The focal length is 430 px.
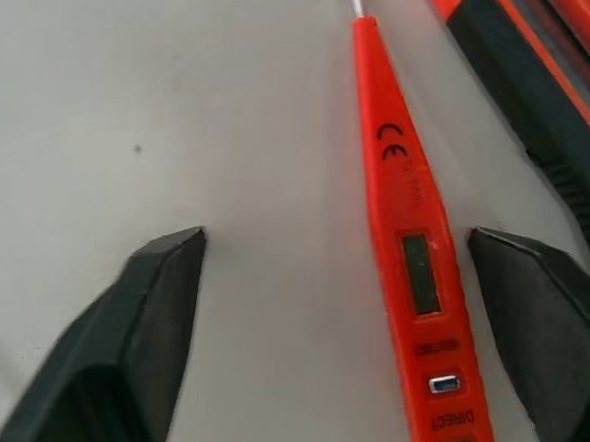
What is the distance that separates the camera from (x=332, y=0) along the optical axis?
0.102 meters

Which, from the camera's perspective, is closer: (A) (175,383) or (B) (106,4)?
(A) (175,383)

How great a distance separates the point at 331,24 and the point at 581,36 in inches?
2.16

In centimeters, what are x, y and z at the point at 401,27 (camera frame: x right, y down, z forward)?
(2.5, -4.5, 10.0)

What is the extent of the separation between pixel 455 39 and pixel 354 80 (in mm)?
25

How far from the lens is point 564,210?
0.098m

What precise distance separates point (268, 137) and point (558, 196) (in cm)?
6.9

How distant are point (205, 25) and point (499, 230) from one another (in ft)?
0.279

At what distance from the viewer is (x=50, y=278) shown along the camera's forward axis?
0.104 metres

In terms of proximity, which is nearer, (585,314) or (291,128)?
(585,314)

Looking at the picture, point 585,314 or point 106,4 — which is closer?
point 585,314

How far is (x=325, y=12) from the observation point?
102 mm

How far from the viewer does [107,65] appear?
106 millimetres

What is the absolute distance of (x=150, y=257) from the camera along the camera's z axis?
79 mm

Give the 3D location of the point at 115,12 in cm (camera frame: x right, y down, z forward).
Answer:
(-4.4, -5.1, 10.6)

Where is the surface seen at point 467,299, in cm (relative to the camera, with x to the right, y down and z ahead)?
(4.0, 1.8, 10.0)

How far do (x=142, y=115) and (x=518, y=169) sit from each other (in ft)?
0.294

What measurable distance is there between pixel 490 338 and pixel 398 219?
0.121 ft

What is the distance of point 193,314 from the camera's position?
0.300ft

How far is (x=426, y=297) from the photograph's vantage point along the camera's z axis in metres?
0.093

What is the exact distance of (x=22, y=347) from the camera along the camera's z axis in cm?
10.5
